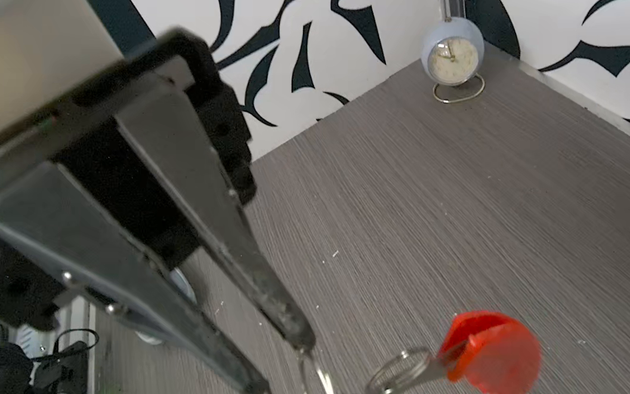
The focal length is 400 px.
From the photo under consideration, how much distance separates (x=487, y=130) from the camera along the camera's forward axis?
1.763 ft

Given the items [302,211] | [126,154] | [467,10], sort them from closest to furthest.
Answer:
1. [126,154]
2. [302,211]
3. [467,10]

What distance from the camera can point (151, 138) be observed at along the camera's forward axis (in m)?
0.116

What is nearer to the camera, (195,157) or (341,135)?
(195,157)

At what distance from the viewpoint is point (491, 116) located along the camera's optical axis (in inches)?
21.63

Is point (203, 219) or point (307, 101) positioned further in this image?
point (307, 101)

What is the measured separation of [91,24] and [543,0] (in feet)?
1.949

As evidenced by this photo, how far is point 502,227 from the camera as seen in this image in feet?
1.458

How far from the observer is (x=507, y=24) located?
620 millimetres

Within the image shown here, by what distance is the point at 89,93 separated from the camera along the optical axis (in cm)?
12.9

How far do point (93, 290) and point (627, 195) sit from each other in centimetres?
50.0

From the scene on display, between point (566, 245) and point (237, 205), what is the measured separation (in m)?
0.414

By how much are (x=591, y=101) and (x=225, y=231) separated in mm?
603

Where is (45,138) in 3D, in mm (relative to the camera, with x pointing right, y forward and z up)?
(-76, 119, 16)

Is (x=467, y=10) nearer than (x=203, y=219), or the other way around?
(x=203, y=219)

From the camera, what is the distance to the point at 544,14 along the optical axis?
0.539 metres

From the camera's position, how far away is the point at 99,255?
10.4cm

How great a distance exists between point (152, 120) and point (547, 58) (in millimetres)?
626

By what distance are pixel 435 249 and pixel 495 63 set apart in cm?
33.1

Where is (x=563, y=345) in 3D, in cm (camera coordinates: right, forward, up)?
(22.9, 35.5, -12.8)

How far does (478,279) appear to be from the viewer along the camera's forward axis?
421 millimetres

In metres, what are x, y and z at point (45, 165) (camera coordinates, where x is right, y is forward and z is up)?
(-0.071, 0.111, 0.008)

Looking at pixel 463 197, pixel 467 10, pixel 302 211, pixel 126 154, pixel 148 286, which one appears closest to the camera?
pixel 148 286
